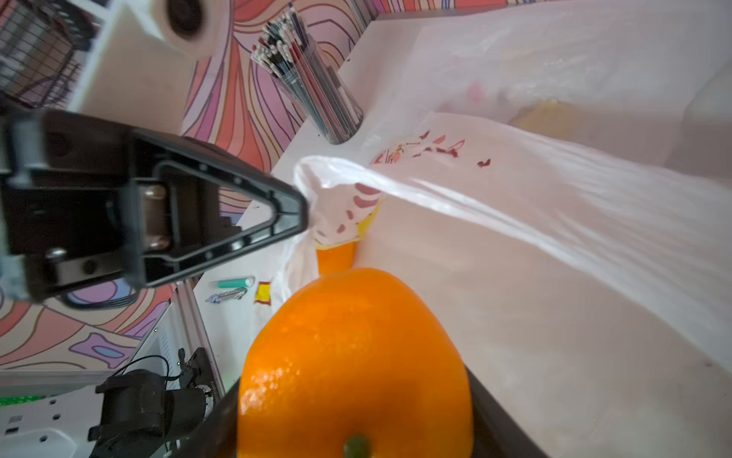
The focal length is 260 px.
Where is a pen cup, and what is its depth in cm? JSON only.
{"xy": [311, 83], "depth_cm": 38.9}
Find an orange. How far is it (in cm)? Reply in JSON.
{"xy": [354, 368], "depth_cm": 6.7}
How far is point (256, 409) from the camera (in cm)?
6.5
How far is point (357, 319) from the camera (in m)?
0.072
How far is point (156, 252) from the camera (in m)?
0.117
